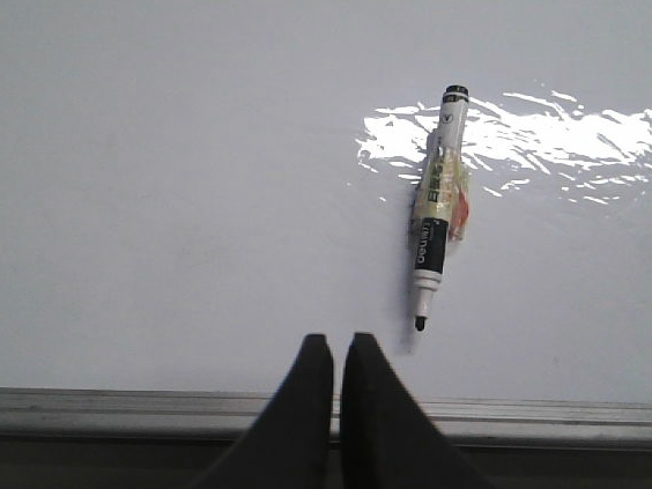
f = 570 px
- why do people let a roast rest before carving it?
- resting helps the meat hold on to its juices so it stays moist when you slice it.
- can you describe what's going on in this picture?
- a marker with a white and black body sits against a glossy white surface, with something in a shiny wrapper or with a reddish patch just behind it. bright light reflects off the surface on the right, and a grey metal-looking edge runs along the bottom. the dark tips of a gripper poke up from the lower edge of the photo.
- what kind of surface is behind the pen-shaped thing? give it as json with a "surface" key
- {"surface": "glossy whiteboard"}
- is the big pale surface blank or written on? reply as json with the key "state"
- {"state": "blank"}
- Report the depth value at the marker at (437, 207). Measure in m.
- It's about 0.296 meters away.
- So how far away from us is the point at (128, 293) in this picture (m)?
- Its depth is about 0.303 meters.
